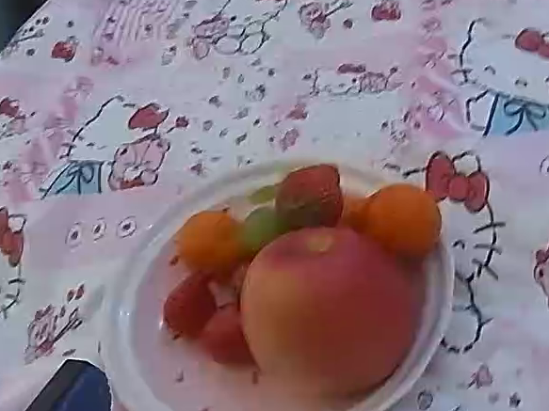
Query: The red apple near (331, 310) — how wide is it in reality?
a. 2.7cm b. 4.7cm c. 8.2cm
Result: c. 8.2cm
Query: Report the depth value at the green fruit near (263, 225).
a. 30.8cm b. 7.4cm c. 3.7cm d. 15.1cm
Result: a. 30.8cm
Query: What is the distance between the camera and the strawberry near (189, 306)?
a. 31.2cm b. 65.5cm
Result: a. 31.2cm
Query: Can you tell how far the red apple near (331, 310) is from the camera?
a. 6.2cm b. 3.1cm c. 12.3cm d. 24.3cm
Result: d. 24.3cm
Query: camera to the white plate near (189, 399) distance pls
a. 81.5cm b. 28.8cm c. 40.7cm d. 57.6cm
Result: b. 28.8cm
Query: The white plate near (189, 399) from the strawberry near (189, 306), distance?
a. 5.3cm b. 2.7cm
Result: a. 5.3cm
